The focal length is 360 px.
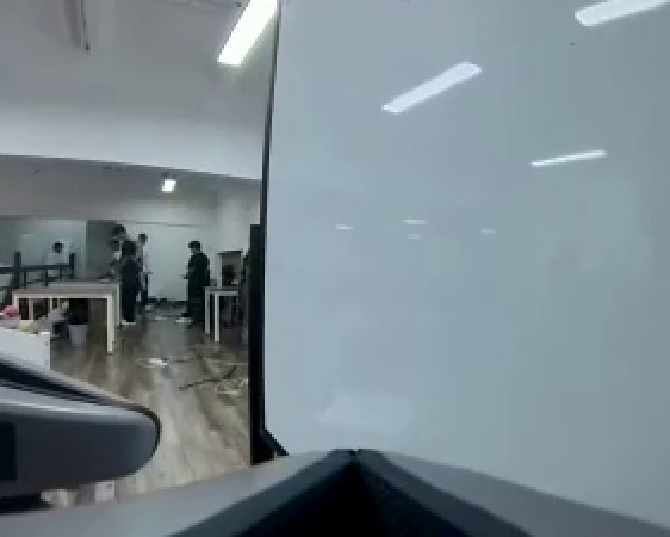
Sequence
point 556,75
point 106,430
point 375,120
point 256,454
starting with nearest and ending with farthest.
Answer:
point 106,430 < point 556,75 < point 375,120 < point 256,454

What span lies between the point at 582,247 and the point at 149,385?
3.592m

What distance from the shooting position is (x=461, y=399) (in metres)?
0.211

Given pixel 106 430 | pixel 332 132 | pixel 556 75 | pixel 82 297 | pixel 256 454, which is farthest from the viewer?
pixel 82 297

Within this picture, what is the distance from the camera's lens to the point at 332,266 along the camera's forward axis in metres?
0.356

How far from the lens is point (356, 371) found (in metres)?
0.317

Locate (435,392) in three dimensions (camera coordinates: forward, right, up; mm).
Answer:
(232, 68, -85)

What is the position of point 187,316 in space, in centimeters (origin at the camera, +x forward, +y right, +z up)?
(495.3, -211.7, -67.7)

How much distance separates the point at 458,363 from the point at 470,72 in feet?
0.614

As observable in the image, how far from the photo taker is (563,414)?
153mm

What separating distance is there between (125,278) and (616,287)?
17.840ft

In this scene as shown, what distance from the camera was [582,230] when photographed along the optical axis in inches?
5.86

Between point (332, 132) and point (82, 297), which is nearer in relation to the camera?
point (332, 132)

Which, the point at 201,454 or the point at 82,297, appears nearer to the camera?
the point at 201,454

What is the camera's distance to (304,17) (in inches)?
17.32

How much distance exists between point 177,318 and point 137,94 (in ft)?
9.902

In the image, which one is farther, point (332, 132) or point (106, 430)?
point (332, 132)

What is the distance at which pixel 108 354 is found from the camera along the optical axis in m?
3.951

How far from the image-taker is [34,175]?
396.8 centimetres

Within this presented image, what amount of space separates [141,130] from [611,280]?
4137 millimetres

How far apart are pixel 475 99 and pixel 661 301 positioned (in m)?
0.156

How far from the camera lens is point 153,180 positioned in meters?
4.603

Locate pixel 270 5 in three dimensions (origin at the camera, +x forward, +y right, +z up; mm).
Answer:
(2140, -454, 1788)
